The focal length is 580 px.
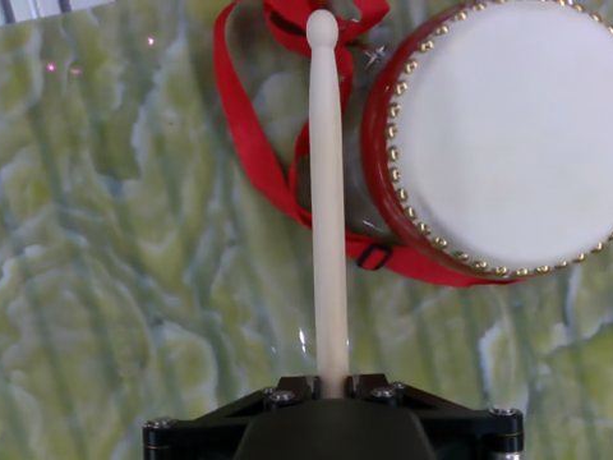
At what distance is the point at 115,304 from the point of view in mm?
441

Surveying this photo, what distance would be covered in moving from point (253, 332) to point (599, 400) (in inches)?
11.39

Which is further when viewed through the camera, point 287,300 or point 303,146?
point 287,300

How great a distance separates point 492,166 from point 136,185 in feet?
0.83

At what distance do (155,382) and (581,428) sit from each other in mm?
347

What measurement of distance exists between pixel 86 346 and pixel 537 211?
0.33m

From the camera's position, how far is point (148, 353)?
445mm

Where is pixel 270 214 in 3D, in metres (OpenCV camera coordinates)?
(-0.027, -0.012, 0.437)

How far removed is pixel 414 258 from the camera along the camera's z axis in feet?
1.42

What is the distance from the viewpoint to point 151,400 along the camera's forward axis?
0.45 meters

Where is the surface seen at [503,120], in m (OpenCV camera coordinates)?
(0.112, -0.062, 0.323)

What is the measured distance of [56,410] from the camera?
0.45 m

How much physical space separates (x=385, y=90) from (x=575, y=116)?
0.11 m

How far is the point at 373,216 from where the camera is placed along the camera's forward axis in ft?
1.45

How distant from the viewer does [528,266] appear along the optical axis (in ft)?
1.11

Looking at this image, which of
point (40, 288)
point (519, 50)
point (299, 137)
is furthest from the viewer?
point (40, 288)

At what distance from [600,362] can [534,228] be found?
0.20 m

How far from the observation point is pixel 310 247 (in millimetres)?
441

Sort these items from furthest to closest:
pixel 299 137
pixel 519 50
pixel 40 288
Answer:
pixel 40 288, pixel 299 137, pixel 519 50

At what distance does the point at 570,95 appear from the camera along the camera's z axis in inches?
12.72

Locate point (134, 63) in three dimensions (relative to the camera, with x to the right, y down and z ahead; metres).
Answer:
(-0.122, -0.119, 0.423)

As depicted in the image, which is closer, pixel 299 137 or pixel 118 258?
pixel 299 137

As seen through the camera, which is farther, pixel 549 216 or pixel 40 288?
pixel 40 288
